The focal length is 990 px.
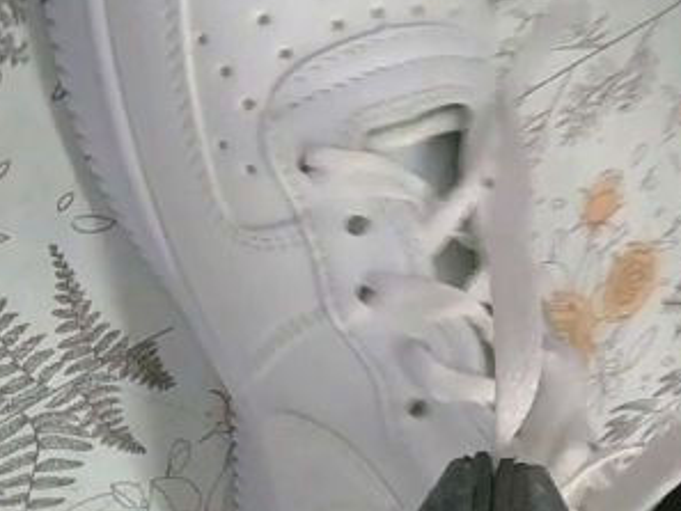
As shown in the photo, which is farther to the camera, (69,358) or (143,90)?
(69,358)

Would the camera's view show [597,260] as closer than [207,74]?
No

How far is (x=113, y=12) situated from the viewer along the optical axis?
20.2 centimetres

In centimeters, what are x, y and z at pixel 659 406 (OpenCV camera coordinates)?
(13.1, 6.2, 38.9)

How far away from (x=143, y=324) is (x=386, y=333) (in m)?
0.087

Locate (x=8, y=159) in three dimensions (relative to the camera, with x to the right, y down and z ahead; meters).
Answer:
(-0.070, -0.020, 0.233)

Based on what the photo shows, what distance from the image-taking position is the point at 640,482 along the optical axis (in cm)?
39.0

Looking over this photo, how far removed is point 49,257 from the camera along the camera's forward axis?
0.243m

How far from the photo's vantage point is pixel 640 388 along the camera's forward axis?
0.379 meters

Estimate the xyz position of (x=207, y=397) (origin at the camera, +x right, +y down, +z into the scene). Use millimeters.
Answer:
(-35, 39, 275)

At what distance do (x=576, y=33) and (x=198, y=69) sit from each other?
0.157 metres

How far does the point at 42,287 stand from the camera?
0.800 feet

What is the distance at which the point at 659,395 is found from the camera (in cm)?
38.7

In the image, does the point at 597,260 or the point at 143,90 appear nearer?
the point at 143,90

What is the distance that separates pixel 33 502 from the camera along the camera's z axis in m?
0.257

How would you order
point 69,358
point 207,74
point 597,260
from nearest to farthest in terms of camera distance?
point 207,74 → point 69,358 → point 597,260

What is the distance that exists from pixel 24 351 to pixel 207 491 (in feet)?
0.222

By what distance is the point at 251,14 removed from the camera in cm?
18.9

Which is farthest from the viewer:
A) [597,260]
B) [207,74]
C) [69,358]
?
[597,260]

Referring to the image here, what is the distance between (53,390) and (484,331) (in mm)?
113

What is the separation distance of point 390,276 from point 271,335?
0.099ft

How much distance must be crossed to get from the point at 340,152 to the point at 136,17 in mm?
46

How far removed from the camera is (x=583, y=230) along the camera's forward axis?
336 millimetres
